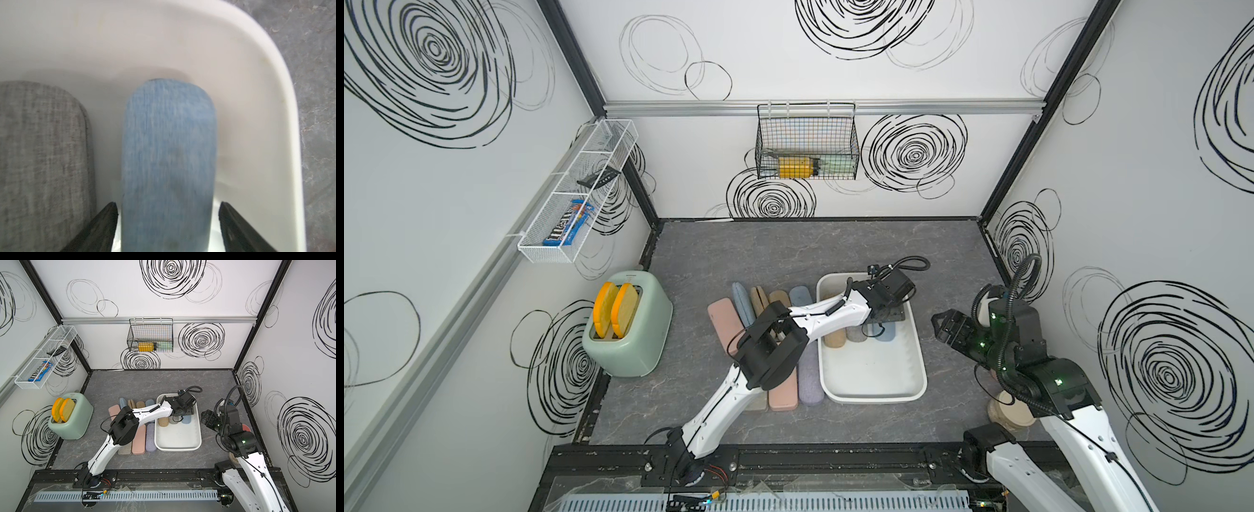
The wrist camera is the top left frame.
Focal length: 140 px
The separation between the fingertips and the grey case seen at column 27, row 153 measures 8.2 cm.
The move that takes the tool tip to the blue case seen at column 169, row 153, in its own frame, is 0.0 cm left, 4.4 cm up and 0.2 cm back.
